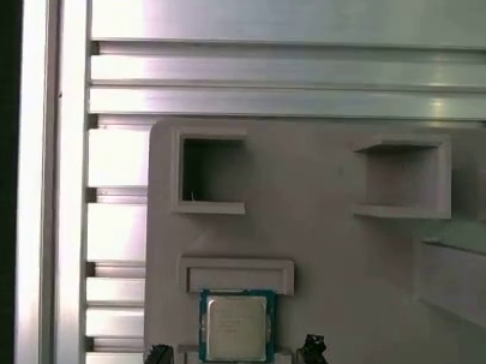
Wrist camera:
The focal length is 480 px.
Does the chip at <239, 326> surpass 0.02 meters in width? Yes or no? Yes
